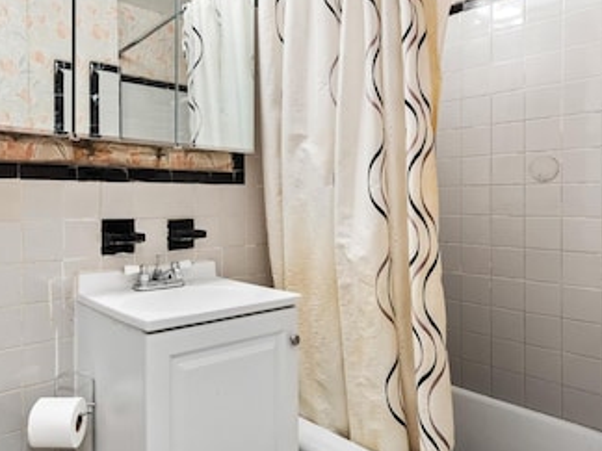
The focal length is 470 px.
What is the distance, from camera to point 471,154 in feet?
6.48

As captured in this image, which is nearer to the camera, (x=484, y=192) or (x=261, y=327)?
(x=261, y=327)

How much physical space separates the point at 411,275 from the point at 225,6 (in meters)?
1.05

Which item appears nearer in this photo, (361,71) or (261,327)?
(261,327)

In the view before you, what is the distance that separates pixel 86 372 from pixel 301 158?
2.79ft

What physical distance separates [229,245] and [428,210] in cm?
67

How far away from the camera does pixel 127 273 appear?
48.6 inches

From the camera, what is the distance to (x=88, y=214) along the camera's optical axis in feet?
3.86

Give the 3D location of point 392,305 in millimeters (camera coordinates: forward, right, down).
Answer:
(1284, 224, 203)

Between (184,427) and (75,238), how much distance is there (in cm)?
55

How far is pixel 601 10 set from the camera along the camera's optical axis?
1640 mm

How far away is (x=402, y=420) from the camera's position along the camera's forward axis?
128 centimetres

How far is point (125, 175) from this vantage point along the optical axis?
49.4 inches

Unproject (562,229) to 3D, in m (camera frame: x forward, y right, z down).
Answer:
(1.77, 0.87, 0.00)

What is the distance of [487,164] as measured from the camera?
193 cm

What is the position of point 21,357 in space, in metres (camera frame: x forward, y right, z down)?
(1.07, -0.69, 0.32)

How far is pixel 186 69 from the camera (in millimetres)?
1408

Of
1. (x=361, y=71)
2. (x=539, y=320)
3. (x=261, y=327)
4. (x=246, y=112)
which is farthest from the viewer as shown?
(x=539, y=320)

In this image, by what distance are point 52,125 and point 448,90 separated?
1.58 metres

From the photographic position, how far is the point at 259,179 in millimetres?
1657

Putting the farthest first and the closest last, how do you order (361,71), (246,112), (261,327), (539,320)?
(539,320), (246,112), (361,71), (261,327)

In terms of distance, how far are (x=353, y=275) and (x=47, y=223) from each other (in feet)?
2.67

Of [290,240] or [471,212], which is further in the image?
[471,212]
